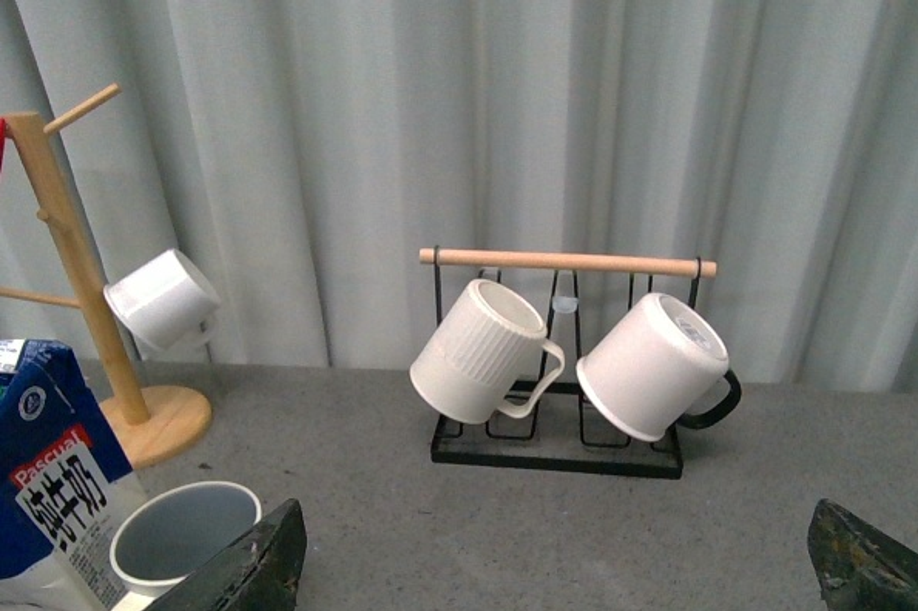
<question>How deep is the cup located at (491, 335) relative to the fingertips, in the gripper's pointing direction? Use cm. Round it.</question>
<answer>35</answer>
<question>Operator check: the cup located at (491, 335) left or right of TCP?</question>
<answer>left</answer>
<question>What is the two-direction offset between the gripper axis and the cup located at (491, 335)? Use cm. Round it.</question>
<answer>left 1 and down 14</answer>
